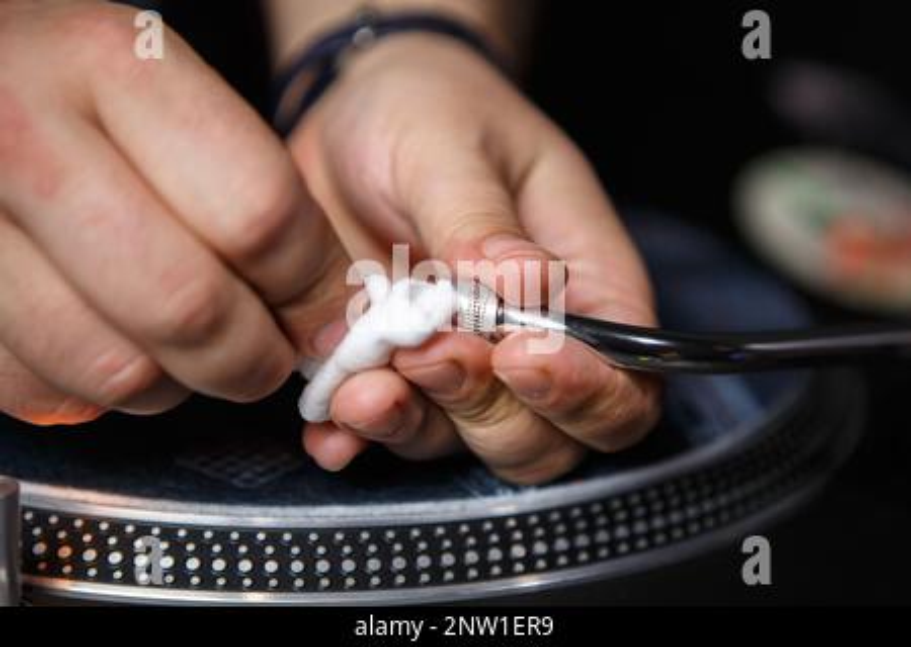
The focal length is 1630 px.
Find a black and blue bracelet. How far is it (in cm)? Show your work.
Position in the image: (349, 41)
Opposite edges: (274, 91), (458, 21)
Apparent size = √((458 - 274)² + (91 - 21)²) = 197 px
Real size ≈ 6.2 cm
Depth = focal length · real size / apparent size = 1630 · 6.2 / 197 = 51.3 cm
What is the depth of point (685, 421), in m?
0.419
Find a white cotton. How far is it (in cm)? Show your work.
Position in the image: (377, 336)
Opposite edges: (300, 405), (450, 284)
Apparent size = √((450 - 300)² + (405 - 284)²) = 193 px
Real size ≈ 4.2 cm
Depth = focal length · real size / apparent size = 1630 · 4.2 / 193 = 35.5 cm
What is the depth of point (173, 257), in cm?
33.3
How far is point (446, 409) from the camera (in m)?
0.379
